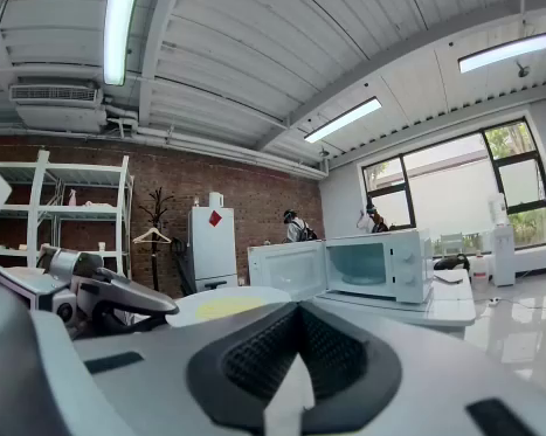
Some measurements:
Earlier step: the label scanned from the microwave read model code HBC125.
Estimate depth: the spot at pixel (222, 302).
Approx. 0.7 feet
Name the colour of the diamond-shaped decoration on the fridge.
The diamond-shaped decoration is red.
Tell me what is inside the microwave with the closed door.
The microwave's door is actually open, not closed.
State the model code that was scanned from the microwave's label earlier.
The model code scanned earlier was HBC125.
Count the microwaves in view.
One microwave.
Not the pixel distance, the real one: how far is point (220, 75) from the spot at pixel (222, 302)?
Approx. 7.0 feet
